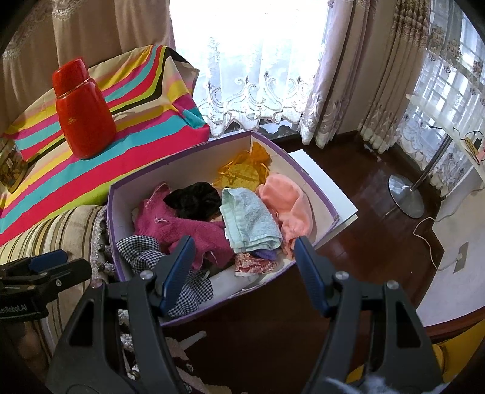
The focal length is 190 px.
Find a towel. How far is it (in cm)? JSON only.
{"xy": [251, 229], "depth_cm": 26.4}
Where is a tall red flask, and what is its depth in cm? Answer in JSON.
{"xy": [93, 121], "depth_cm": 28.0}
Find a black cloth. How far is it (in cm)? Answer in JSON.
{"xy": [197, 201], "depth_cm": 29.9}
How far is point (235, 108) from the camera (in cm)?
100.8
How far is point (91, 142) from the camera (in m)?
0.299
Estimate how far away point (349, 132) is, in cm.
136.4
